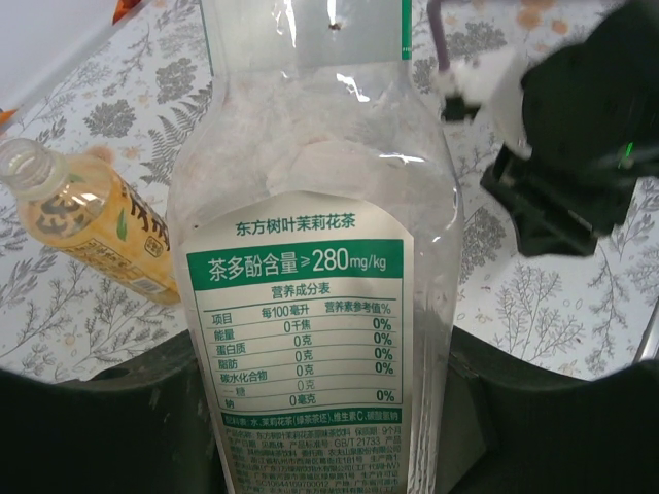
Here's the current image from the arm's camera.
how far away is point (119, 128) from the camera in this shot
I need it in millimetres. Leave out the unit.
477

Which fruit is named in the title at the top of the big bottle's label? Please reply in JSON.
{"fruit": null, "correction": "The title names jasmine tea (茉莉花茶), not a fruit."}

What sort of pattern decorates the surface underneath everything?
It has a botanical pattern of grey leaves, sprigs and flowers on a pale background, with a few orange-toned blooms.

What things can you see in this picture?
I can see a large clear bottle with a printed label, a smaller yellow-orange bottle, a blurry black object, dark gripper parts and a patterned surface.

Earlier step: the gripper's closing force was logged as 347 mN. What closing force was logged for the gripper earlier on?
The gripper's closing force was logged as 347 mN.

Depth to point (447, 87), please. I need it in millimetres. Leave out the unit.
277

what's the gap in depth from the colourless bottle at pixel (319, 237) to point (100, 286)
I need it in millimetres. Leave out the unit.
331

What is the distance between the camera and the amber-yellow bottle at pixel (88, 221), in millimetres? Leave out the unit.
236

